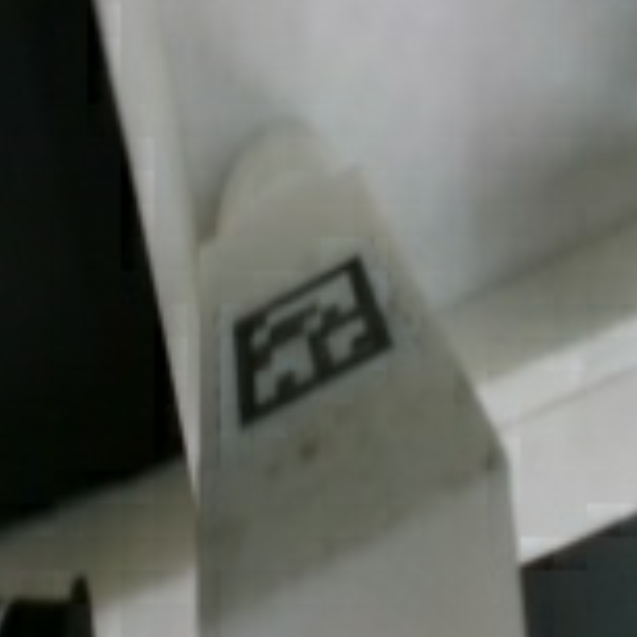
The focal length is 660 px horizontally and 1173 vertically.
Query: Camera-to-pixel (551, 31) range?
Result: ~15 cm
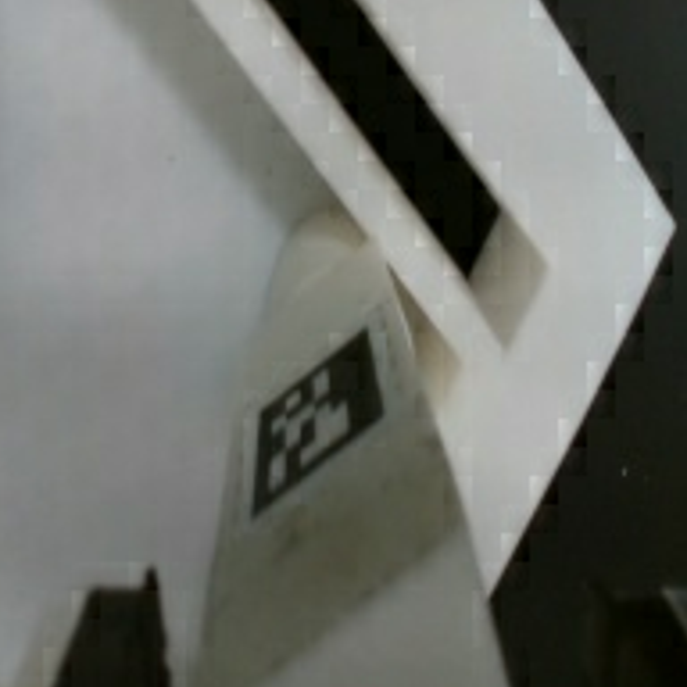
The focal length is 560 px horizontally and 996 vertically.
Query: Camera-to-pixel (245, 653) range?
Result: ~6 cm
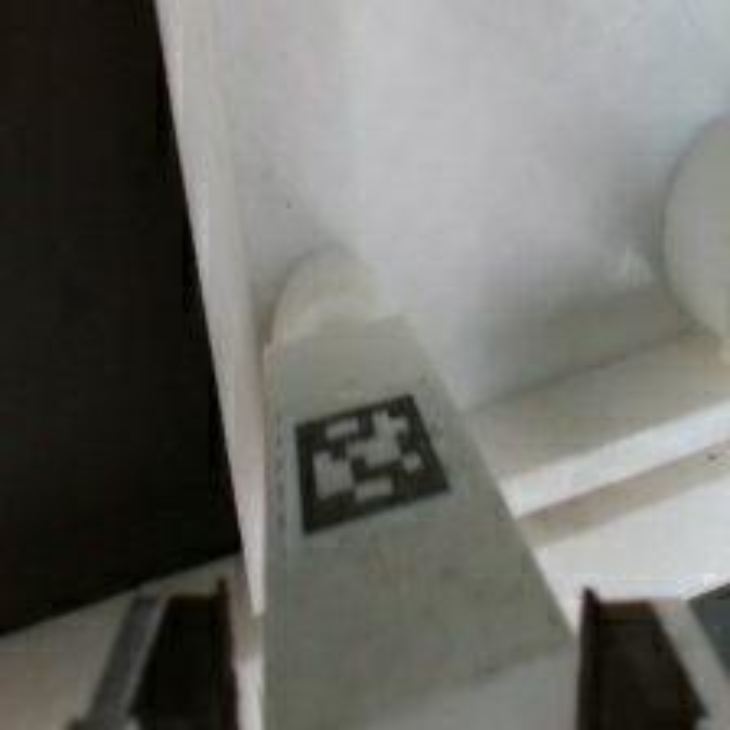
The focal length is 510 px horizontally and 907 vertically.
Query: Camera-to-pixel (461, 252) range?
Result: ~14 cm
